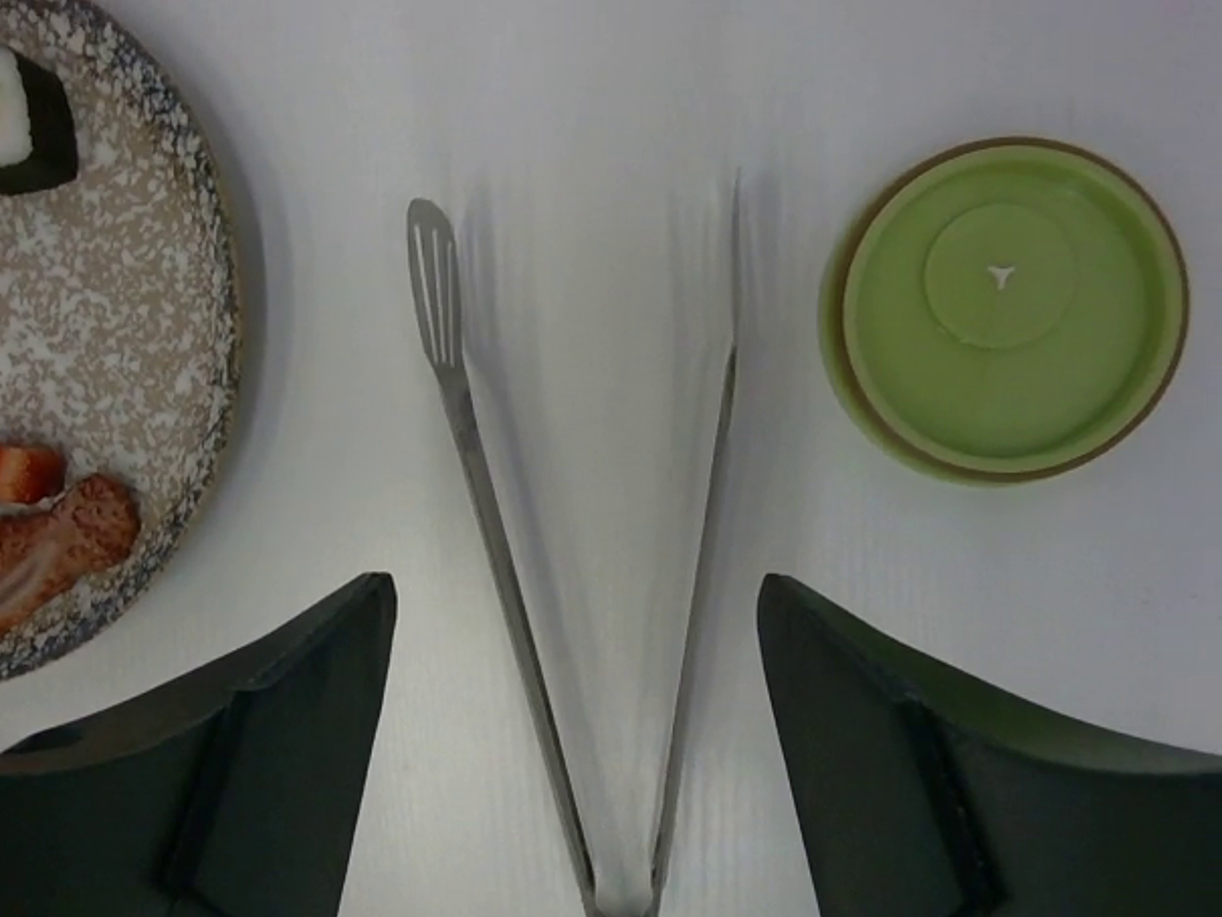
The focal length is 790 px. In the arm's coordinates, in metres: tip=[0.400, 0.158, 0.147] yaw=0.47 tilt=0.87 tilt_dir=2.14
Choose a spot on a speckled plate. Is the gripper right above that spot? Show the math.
Speckled plate: at (93, 326)
Where the gripper would land: (626, 543)
Offset right in the image ≈ -0.199 m
Offset up in the image ≈ 0.083 m
Image right, in the arm's axes = (cos(yaw), sin(yaw)) = (cos(0.47), sin(0.47)) = (0.892, 0.453)
Image up, in the arm's axes = (-sin(yaw), cos(yaw)) = (-0.453, 0.892)
Move = offset right × image right + offset up × image up = -0.199 × (0.892, 0.453) + 0.083 × (-0.453, 0.892) = (-0.215, -0.016) m
New position = tip + move = (0.400, 0.158) + (-0.215, -0.016) = (0.185, 0.142) m
Distance to move = √((-0.215)² + (-0.016)²) = 0.216 m
Lined up (within 0.02 m)? 0.216 ≥ 0.02, so no
